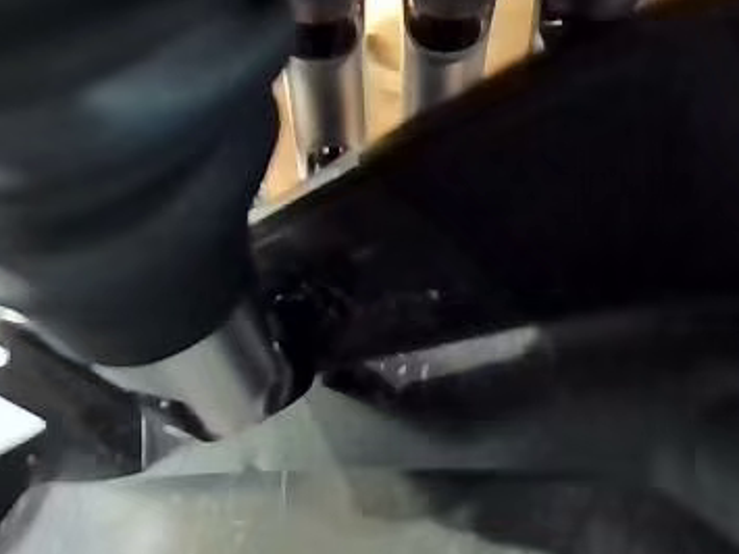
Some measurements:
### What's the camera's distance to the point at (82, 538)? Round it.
Approx. 0.15 m.

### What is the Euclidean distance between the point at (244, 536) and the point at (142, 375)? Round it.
Approx. 0.06 m.

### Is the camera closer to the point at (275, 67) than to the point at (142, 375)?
Yes.

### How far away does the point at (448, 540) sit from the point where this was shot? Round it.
Approx. 0.12 m.

